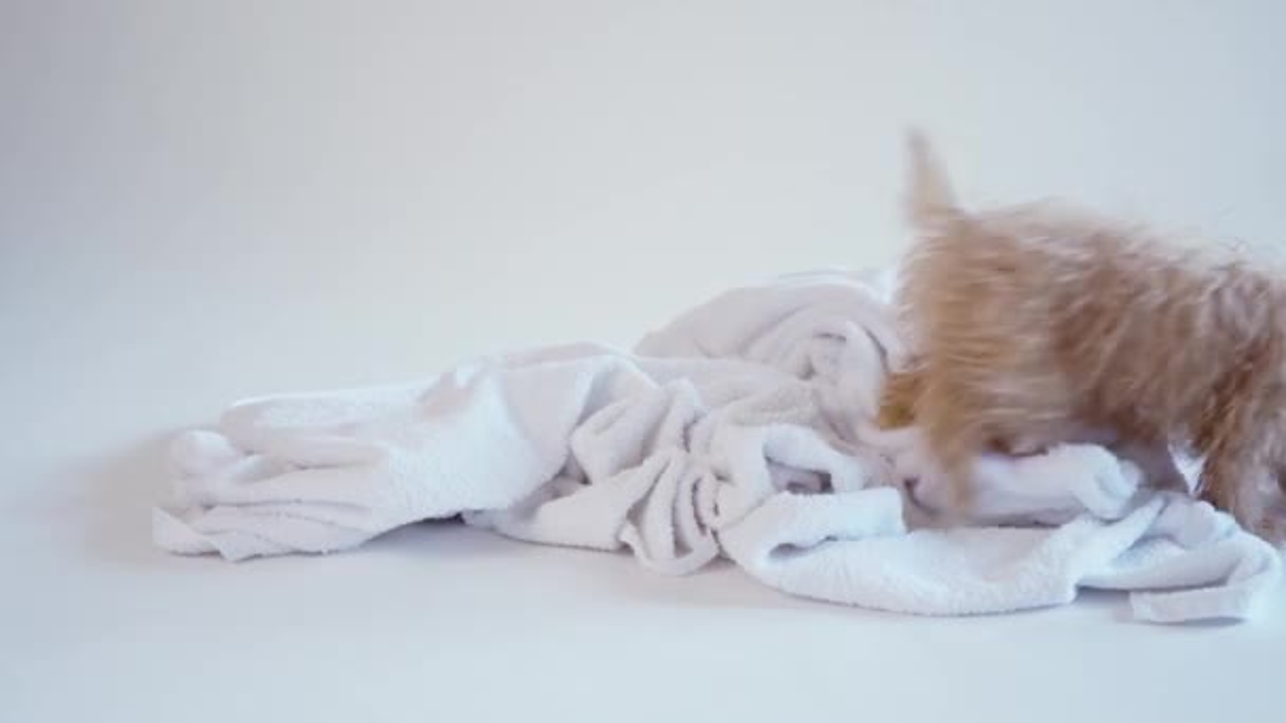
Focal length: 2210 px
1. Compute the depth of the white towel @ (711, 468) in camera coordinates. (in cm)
The camera is 160.4 cm from the white towel @ (711, 468).
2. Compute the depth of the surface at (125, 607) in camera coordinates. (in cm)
The camera is 151.2 cm from the surface at (125, 607).
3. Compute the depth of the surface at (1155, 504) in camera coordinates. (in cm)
The camera is 152.4 cm from the surface at (1155, 504).
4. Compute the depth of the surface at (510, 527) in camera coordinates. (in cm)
The camera is 164.0 cm from the surface at (510, 527).
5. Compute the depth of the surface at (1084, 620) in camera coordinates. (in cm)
The camera is 146.3 cm from the surface at (1084, 620).
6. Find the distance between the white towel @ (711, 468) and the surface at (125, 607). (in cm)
42.4 cm
